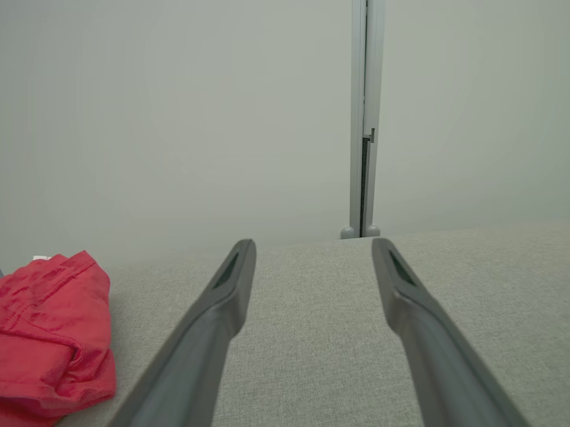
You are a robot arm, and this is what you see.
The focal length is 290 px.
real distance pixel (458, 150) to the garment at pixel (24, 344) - 83.9 cm
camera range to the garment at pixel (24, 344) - 20.9 cm
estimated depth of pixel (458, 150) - 70.9 cm
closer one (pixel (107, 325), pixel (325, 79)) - pixel (107, 325)
